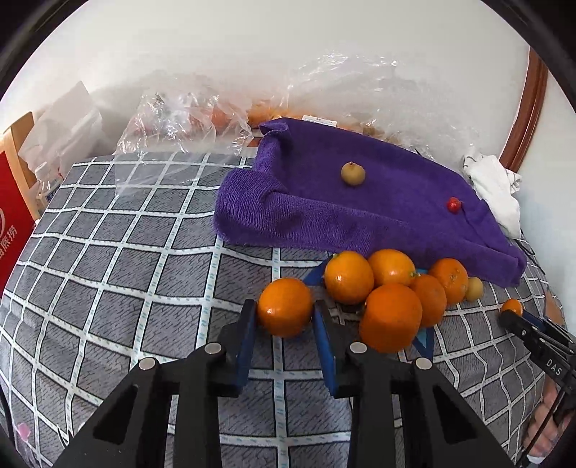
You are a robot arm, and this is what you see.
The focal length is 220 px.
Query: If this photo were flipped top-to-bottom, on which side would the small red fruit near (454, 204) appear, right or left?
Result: right
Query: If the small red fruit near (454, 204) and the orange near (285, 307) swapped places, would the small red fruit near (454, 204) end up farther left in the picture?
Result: yes
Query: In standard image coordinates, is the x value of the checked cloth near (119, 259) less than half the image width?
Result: yes
